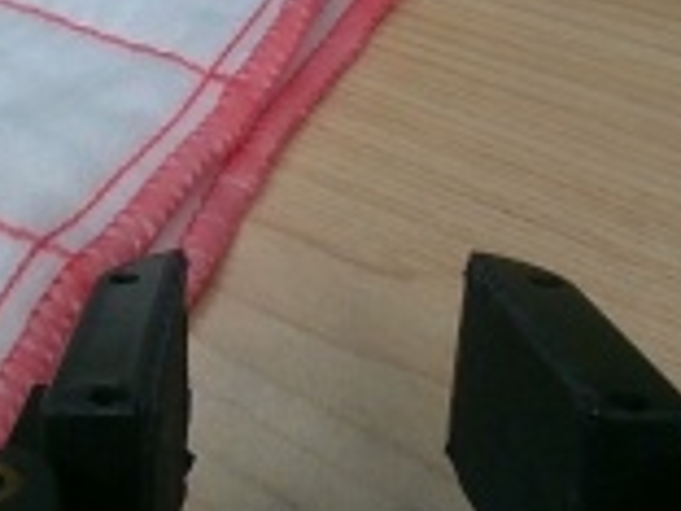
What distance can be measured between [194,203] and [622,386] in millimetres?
94

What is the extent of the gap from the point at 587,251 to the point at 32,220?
90mm

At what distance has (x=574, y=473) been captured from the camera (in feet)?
0.25

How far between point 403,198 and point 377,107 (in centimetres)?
2.2

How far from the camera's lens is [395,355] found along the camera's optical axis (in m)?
0.15

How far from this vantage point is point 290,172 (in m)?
0.17

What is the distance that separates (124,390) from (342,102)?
11.1 cm

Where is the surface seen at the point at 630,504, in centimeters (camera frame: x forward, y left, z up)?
(7.5, -2.2, -1.9)

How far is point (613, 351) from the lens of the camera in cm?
8.2

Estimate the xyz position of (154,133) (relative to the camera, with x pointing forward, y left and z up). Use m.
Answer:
(0.158, 0.031, 0.020)

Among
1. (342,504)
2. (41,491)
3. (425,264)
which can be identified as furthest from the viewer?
(425,264)

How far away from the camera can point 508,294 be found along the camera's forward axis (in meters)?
0.09

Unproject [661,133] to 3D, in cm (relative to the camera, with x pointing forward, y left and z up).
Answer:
(17.7, -5.6, 2.1)

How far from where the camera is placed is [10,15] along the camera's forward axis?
0.563 ft

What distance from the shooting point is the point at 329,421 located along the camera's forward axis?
0.14 meters

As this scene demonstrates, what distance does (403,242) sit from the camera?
16.0 centimetres

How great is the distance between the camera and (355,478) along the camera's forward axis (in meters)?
0.14

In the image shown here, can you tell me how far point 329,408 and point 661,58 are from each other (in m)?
0.10

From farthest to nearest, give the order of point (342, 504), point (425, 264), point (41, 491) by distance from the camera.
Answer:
point (425, 264) > point (342, 504) > point (41, 491)

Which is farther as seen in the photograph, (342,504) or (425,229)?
(425,229)

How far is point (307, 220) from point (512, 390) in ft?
0.26
